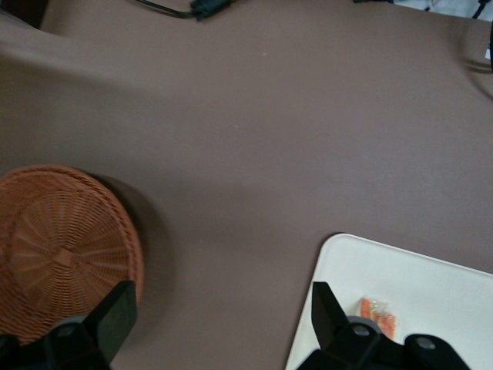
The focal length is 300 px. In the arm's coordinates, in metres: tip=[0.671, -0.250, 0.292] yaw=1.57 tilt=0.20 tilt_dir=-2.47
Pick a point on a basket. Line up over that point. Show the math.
Basket: at (69, 240)
Spot straight below the gripper: (263, 221)
Gap right in the picture ≈ -0.308 m
Gap up in the picture ≈ -0.029 m
Picture right, in the arm's axes = (cos(yaw), sin(yaw)) = (cos(1.57), sin(1.57)) = (0.001, 1.000)
Picture up, in the arm's axes = (-sin(yaw), cos(yaw)) = (-1.000, 0.001)
Move = gap right × picture right + gap up × picture up = -0.308 × (0.001, 1.000) + (-0.029) × (-1.000, 0.001) = (0.029, -0.308) m
Target = tip + move = (0.671, -0.250) + (0.029, -0.308) = (0.700, -0.558) m
Length of the move = √(0.029² + (-0.308)²) = 0.309 m
Lined up already (within 0.02 m)? 0.309 ≥ 0.02, so no
